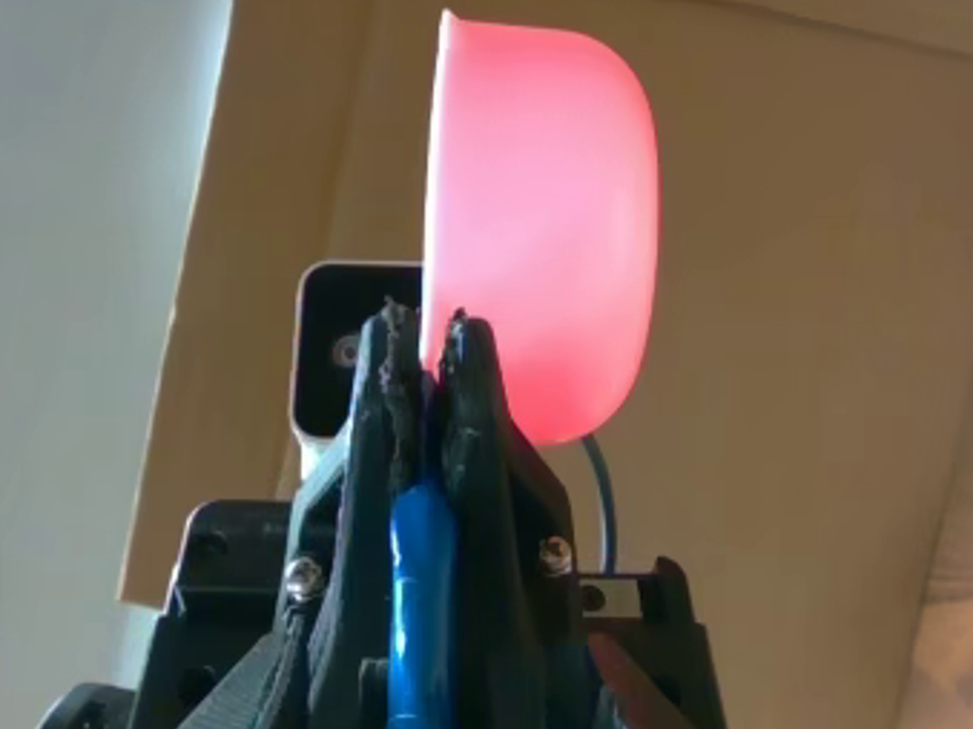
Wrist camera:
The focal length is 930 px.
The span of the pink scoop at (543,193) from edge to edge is 3cm.
